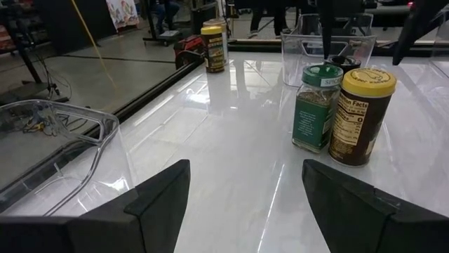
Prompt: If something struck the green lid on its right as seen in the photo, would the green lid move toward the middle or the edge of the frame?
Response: the middle

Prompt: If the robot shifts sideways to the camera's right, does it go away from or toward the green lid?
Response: toward

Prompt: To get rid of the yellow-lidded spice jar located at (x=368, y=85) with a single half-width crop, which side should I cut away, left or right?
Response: right

